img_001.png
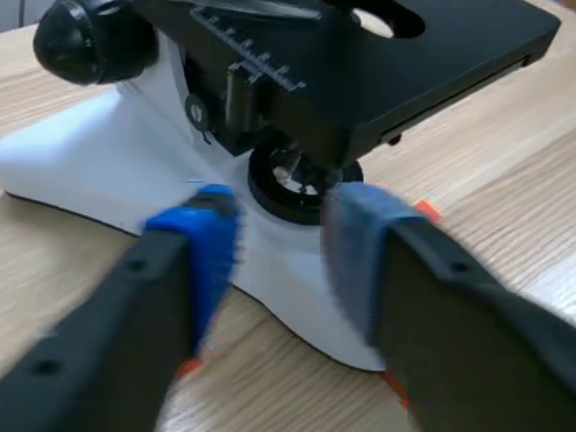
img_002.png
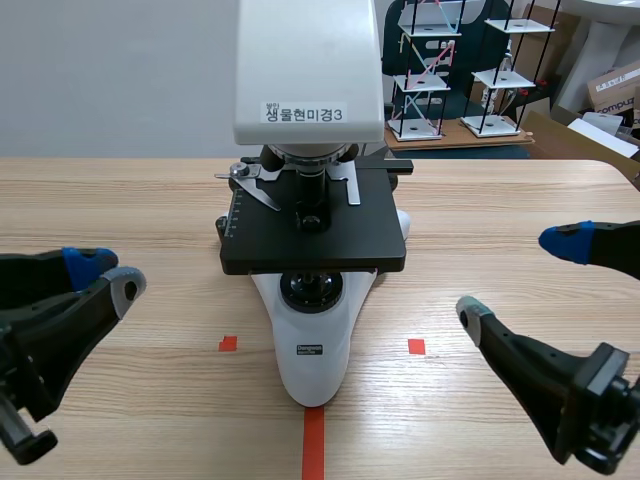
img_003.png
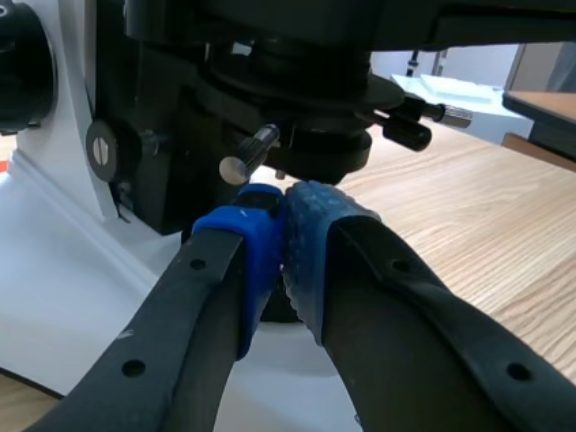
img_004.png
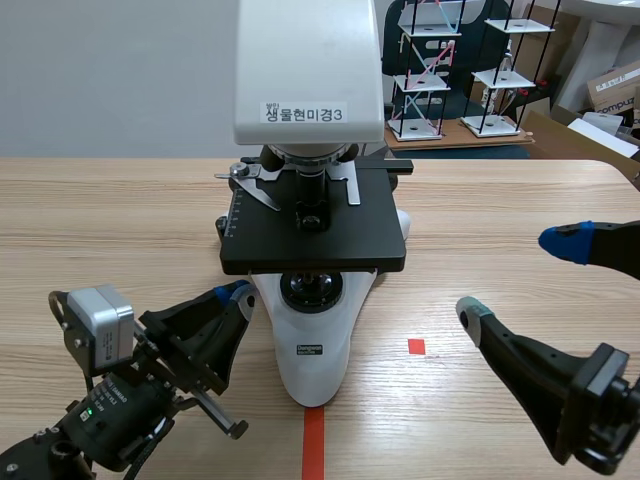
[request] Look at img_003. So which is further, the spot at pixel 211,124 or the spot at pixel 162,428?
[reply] the spot at pixel 211,124
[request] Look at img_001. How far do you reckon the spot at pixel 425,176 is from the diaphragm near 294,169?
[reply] approx. 0.183 m
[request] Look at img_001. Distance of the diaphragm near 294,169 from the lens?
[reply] approx. 0.295 m
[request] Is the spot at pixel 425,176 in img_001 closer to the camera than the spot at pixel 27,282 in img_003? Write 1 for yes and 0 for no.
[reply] 0
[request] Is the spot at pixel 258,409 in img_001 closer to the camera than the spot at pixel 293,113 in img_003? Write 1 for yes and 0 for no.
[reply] 0
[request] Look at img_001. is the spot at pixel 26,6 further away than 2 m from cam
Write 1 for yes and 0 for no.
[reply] 0
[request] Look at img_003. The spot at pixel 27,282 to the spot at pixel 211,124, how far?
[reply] approx. 0.094 m
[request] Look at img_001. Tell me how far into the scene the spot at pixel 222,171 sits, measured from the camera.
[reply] approx. 0.309 m
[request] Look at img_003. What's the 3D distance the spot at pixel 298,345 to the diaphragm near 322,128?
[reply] approx. 0.069 m
